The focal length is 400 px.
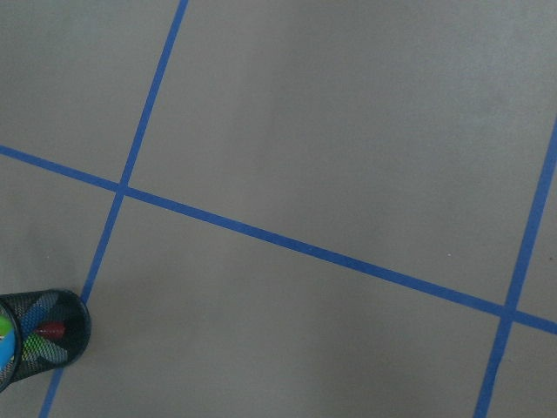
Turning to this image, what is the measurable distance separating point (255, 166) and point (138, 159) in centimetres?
12.4

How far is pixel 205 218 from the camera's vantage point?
1.299ft

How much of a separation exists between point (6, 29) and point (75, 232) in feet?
0.84

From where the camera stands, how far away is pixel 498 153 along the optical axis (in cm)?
35.5

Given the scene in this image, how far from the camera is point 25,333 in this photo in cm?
32.7

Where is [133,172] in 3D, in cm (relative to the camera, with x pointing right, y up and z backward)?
(-14.9, 3.6, -41.4)

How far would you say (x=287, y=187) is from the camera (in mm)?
384

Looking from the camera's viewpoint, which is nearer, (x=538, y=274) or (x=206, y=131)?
(x=538, y=274)

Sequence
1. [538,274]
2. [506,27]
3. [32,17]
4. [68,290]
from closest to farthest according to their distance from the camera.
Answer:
[538,274] → [506,27] → [68,290] → [32,17]

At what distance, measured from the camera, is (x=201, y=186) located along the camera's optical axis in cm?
39.9

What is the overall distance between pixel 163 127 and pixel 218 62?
87mm

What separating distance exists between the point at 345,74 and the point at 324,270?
187mm

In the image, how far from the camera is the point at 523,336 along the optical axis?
13.35 inches

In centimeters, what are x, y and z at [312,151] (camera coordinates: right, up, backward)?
(3.2, 5.4, -38.3)

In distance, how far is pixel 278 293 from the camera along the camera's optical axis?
1.238ft

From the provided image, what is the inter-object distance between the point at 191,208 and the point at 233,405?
191mm

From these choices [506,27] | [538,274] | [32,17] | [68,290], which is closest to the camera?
[538,274]

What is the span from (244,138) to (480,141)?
21.8 cm

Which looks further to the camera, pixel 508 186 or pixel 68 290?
pixel 68 290

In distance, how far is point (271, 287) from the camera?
37.9cm

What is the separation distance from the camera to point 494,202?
0.35 m

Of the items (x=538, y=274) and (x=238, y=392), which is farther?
(x=238, y=392)

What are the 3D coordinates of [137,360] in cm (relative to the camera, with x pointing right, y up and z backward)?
(-13.9, -15.0, -39.5)
